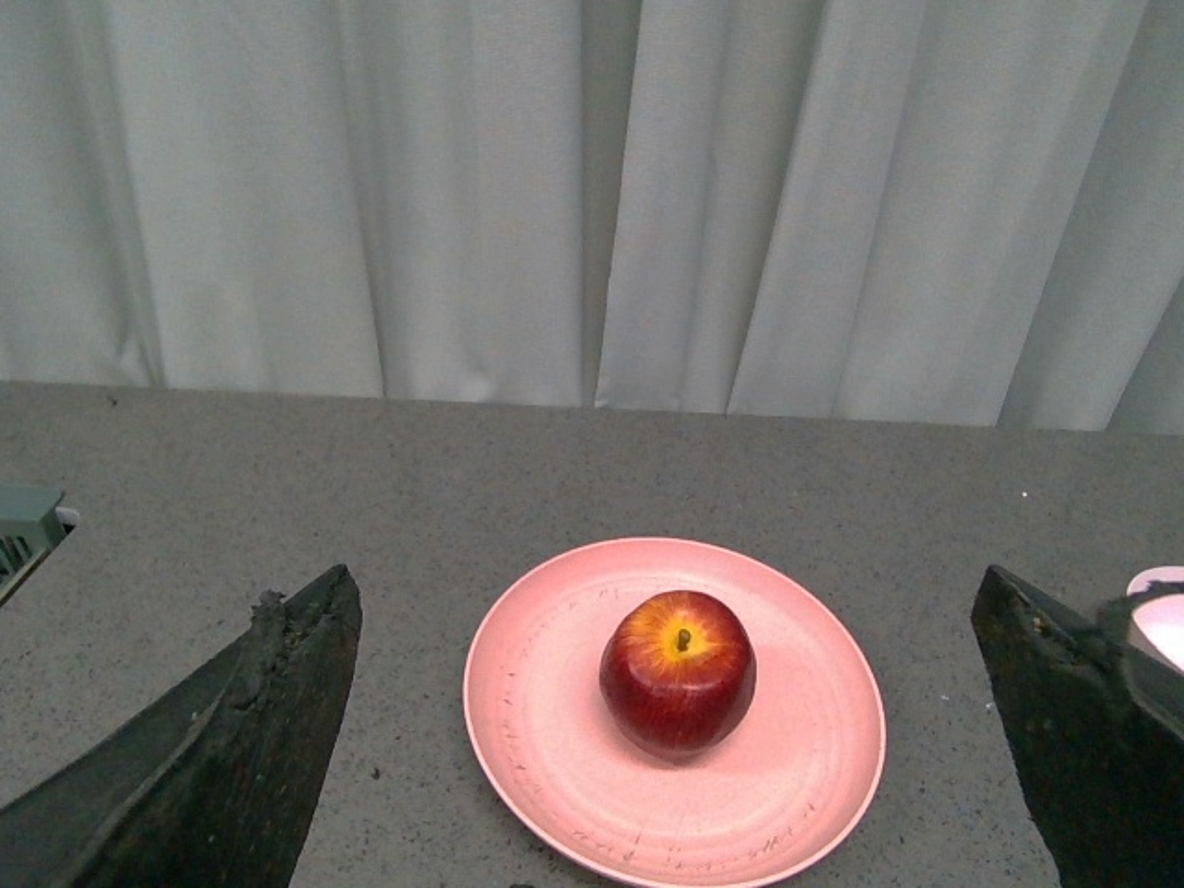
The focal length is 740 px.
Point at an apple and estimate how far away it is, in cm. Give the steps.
Location: (679, 676)
Edge pixels: (624, 727), (735, 616)
Apparent span = √((735 - 624)² + (727 - 616)²) = 157 px
Physical span ≈ 7.9 cm
Distance = focal length × physical span / apparent span = 740 × 7.9 / 157 = 37.2 cm
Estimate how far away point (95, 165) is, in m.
0.599
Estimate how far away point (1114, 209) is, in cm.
61.8
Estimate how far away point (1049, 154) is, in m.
0.574
